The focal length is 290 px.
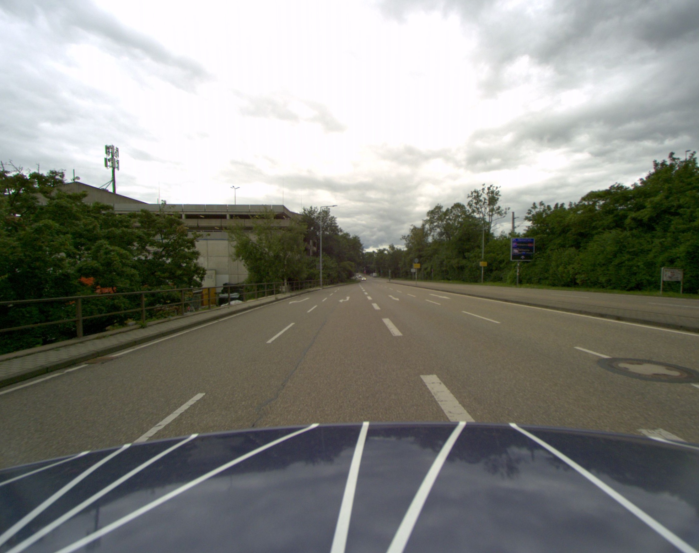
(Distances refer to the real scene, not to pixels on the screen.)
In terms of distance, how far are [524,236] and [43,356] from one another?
34.8 m

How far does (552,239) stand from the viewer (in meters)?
27.8

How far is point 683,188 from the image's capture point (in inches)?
707

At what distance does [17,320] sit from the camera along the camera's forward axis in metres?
6.91

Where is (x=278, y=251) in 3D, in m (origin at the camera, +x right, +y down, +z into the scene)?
(-6.14, -2.22, 25.82)

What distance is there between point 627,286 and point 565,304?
11091 millimetres

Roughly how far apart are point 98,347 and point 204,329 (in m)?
3.22

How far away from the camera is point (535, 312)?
1070 centimetres

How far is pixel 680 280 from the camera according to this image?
14573 millimetres

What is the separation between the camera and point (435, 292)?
24.6 metres

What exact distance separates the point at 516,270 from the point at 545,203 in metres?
7.36

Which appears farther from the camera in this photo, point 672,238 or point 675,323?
point 672,238

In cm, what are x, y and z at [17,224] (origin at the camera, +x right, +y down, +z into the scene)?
(-935, -145, 871)

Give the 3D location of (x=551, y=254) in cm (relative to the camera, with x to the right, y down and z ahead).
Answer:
(2043, -223, 2765)

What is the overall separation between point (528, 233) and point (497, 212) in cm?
1303

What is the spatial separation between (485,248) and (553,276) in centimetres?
1658

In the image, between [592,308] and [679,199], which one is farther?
[679,199]

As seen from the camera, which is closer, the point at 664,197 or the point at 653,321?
the point at 653,321

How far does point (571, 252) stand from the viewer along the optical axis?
23108mm

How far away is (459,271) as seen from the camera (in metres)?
48.0

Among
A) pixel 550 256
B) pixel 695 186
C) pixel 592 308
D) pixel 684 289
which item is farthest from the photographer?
pixel 550 256

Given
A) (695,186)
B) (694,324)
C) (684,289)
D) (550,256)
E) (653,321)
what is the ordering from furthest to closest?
(550,256)
(695,186)
(684,289)
(653,321)
(694,324)

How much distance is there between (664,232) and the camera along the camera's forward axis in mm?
16729
